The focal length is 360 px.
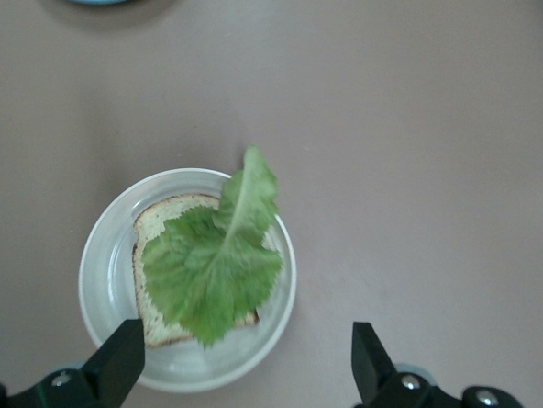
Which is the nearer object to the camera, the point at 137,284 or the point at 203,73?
the point at 137,284

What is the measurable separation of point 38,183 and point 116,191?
0.272 ft

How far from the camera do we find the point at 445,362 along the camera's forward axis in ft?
1.107

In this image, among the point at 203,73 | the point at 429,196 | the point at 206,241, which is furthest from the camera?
the point at 203,73

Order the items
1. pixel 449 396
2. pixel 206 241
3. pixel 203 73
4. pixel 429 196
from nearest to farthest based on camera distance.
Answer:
pixel 449 396
pixel 206 241
pixel 429 196
pixel 203 73

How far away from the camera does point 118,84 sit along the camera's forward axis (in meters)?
0.390

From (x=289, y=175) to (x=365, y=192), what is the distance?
0.265 ft

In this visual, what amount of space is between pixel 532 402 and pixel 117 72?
21.13 inches

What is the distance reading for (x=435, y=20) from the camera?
39.9 centimetres

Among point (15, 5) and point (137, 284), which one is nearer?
point (137, 284)

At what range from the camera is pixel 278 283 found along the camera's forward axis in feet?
1.104

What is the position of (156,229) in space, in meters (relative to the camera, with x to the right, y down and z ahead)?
(-0.112, 0.025, 0.347)

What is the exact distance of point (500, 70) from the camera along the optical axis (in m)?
0.387

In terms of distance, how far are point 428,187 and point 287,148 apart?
0.501ft

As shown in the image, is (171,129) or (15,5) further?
(15,5)

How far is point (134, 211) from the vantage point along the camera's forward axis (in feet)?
1.143

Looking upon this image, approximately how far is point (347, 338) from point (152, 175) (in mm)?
256

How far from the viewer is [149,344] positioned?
0.331 meters

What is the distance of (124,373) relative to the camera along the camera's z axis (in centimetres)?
13.0

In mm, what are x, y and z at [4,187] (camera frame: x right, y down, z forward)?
(-281, -18, 372)

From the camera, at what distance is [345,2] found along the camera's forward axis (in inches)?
15.92

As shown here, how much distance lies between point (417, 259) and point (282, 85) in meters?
0.231

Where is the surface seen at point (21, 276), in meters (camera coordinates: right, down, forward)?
(-0.251, 0.072, 0.356)
